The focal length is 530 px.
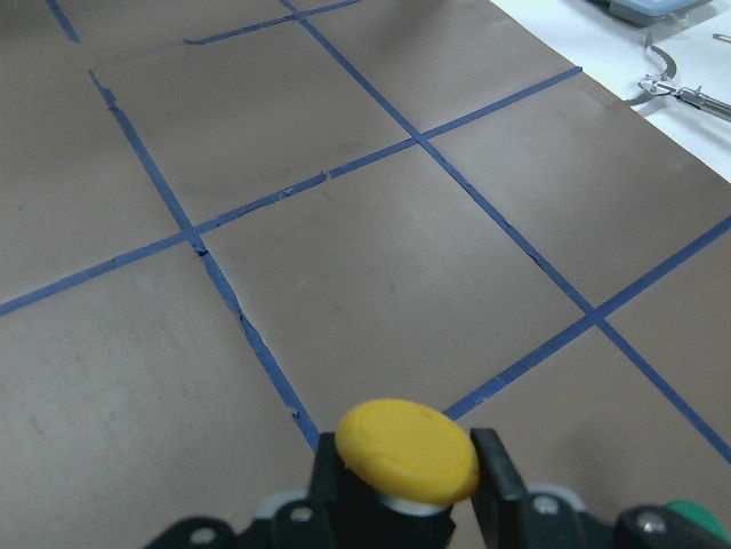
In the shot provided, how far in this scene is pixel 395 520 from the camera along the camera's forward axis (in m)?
0.129

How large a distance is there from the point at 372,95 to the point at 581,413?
373 millimetres

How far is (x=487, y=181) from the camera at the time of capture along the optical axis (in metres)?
0.505

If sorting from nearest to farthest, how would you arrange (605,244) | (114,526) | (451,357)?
1. (114,526)
2. (451,357)
3. (605,244)

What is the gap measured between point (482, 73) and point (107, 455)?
52.4 cm

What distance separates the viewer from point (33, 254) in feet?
1.374

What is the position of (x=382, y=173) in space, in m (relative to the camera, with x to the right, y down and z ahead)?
(0.013, -0.095, 0.500)

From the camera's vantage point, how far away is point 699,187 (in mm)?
524

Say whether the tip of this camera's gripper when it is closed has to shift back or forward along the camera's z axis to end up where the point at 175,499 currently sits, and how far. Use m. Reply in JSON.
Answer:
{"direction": "forward", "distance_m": 0.168}

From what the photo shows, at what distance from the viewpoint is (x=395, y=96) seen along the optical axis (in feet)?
1.855

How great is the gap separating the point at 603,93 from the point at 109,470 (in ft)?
1.973

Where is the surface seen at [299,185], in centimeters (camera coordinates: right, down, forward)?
(-6.2, -8.0, 48.3)

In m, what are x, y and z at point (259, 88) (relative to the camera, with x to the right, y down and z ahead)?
(-0.113, -0.194, 0.554)

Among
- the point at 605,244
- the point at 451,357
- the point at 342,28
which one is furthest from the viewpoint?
the point at 342,28

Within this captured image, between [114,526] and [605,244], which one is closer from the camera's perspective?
[114,526]

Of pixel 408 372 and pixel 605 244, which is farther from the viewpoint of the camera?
pixel 605 244

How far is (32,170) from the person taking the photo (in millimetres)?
467

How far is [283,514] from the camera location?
4.42 inches

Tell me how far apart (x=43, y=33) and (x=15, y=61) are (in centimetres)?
5.2

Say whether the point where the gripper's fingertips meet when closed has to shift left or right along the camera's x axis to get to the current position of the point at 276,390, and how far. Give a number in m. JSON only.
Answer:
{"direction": "left", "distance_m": 0.075}

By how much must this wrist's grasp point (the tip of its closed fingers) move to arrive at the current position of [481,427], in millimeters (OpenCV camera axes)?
(67, 48, 208)

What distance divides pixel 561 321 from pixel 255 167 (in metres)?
0.300

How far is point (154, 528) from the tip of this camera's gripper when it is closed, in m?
0.230

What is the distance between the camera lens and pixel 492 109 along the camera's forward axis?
1.862 feet

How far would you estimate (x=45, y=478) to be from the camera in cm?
32.8

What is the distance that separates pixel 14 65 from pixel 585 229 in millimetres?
592
